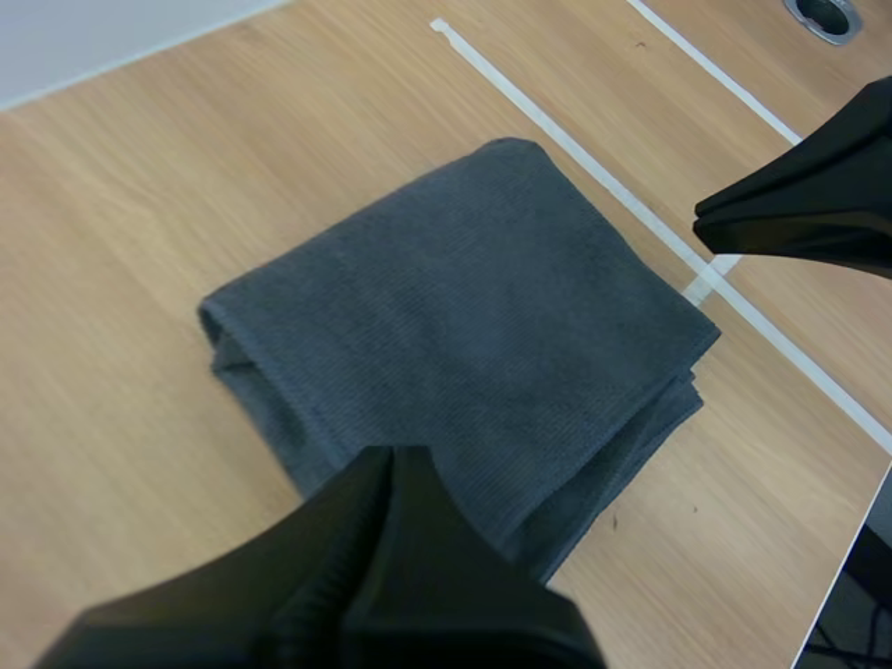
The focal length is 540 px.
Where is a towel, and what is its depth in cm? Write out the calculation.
Location: (460, 308)
Opposite edges: (330, 229), (605, 508)
Apparent span = √((605 - 330)² + (508 - 229)²) = 392 px
Real span ≈ 18.7 cm
Depth = focal length × real span / apparent span = 540 × 18.7 / 392 = 25.8 cm
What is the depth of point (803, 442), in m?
0.302
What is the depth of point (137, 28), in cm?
36.5
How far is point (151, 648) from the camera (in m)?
0.044
